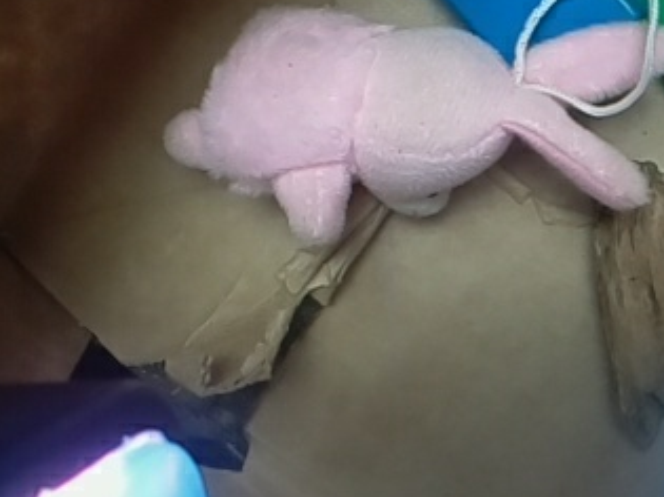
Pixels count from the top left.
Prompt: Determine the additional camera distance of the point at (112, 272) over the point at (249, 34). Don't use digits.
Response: five centimetres

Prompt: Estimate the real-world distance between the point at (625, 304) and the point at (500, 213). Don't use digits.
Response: four centimetres

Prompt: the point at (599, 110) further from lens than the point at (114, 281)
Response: no

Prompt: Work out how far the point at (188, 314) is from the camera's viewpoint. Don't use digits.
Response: eighteen centimetres

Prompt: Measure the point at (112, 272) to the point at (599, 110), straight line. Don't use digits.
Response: thirteen centimetres

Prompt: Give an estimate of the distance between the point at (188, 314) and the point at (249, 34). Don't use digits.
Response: eight centimetres

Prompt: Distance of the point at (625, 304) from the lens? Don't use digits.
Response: fifteen centimetres

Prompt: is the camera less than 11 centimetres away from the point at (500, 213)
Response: no

